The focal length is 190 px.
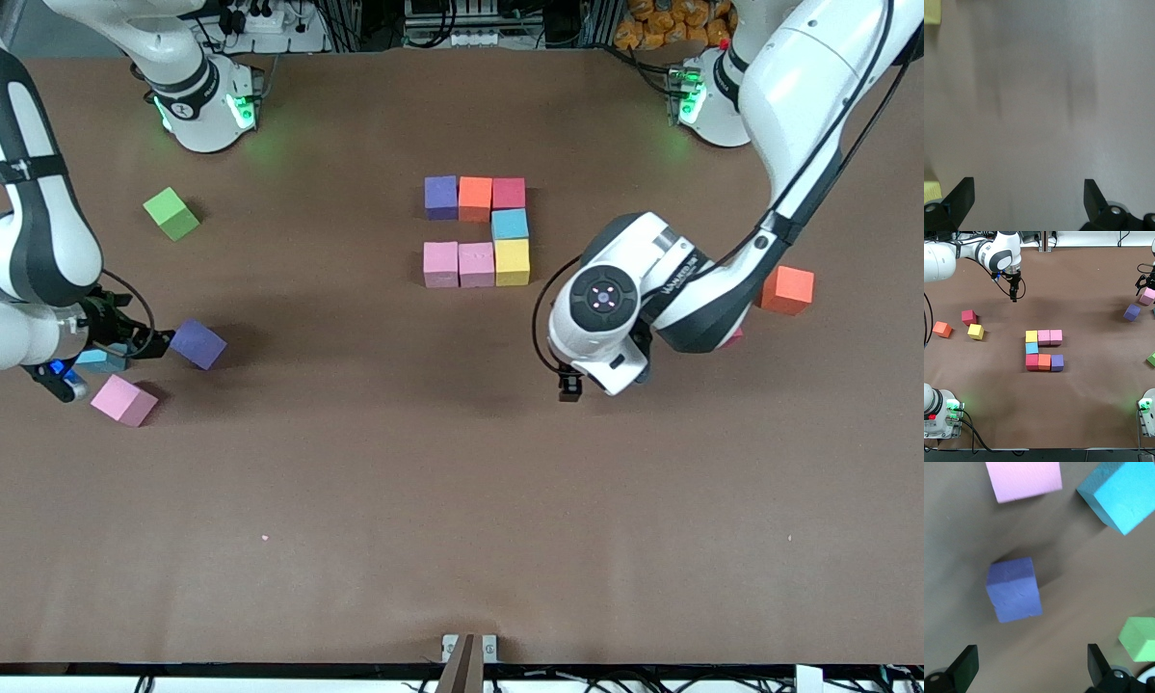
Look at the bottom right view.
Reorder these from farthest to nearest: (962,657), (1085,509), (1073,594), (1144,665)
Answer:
(1144,665) > (1073,594) > (1085,509) > (962,657)

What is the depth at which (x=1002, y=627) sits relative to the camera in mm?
328

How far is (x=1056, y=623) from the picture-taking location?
0.341 meters

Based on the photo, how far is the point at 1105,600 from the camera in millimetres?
326

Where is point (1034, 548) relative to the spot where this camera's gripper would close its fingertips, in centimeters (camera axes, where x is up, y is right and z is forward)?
(10.0, -0.1, 9.6)

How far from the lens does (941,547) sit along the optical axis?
0.243m

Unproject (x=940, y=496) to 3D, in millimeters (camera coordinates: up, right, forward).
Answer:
(92, -113, 213)

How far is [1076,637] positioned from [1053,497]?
0.266 m

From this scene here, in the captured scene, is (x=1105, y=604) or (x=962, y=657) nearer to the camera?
(x=962, y=657)

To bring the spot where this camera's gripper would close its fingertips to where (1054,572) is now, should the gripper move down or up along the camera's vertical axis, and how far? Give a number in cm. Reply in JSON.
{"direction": "up", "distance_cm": 6.7}

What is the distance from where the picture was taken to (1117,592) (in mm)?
320

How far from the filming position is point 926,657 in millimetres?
345

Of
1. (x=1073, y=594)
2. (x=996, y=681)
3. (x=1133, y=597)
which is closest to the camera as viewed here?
(x=1073, y=594)

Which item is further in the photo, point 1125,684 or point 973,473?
point 973,473

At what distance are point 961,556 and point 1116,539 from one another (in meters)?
0.219

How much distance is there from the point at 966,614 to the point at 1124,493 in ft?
0.899

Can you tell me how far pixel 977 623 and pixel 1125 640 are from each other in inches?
11.22

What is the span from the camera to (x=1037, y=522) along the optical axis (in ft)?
0.793

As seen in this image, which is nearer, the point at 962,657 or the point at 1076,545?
the point at 962,657

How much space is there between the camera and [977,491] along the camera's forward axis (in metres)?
0.215

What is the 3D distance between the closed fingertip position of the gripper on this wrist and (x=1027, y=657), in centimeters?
24.3

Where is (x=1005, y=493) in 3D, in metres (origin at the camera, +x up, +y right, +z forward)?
(0.073, -0.029, 0.163)

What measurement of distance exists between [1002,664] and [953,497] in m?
0.318

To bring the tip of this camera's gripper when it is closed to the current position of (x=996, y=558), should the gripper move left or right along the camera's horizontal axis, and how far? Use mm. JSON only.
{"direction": "left", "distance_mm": 54}

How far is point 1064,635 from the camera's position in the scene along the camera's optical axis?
0.360 m

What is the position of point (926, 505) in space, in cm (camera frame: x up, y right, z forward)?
(8.3, -12.9, 21.6)

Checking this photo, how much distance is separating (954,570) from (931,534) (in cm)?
5.5
